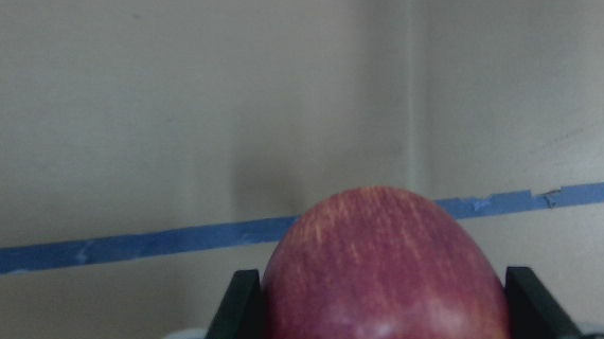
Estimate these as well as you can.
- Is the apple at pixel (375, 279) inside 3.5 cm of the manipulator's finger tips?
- yes
